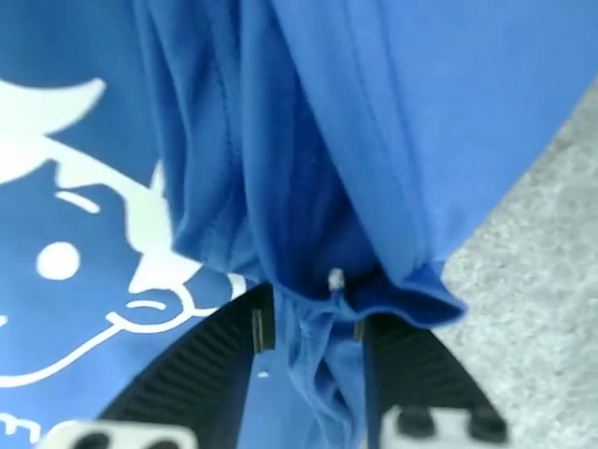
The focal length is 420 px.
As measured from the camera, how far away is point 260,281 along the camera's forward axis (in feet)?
0.394

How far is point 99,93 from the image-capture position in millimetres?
91

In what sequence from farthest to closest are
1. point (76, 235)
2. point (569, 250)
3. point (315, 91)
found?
point (569, 250)
point (76, 235)
point (315, 91)

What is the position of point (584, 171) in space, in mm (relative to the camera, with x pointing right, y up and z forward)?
(81, 15, 119)

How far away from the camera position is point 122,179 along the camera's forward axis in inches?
4.00

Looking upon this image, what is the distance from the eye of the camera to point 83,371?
5.22 inches

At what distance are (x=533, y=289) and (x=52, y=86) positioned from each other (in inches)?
5.76

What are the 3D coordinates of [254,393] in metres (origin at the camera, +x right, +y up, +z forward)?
(-0.014, -0.056, 0.141)

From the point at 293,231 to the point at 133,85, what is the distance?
5.0cm

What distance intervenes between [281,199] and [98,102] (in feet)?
0.149

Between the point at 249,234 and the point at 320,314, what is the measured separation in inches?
1.14

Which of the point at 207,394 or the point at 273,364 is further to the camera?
the point at 273,364

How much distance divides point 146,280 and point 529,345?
0.430 ft

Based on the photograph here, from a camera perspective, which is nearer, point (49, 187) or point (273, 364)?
point (49, 187)

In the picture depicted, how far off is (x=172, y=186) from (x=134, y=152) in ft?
0.038

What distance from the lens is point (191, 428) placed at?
7.9 cm

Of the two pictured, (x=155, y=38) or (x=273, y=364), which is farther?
(x=273, y=364)

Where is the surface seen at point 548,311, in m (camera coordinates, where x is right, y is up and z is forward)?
(0.085, -0.029, 0.142)

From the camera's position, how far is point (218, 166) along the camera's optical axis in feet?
0.326

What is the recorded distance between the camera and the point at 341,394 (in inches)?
5.09

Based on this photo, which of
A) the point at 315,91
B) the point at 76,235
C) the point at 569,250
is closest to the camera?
the point at 315,91

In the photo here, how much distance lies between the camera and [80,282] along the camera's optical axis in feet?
0.375

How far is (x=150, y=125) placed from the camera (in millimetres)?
97
